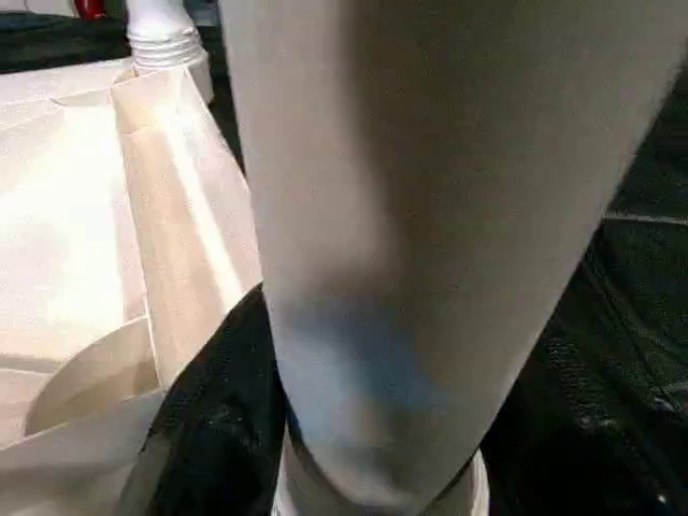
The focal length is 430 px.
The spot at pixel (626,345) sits 20.2 centimetres from the camera.
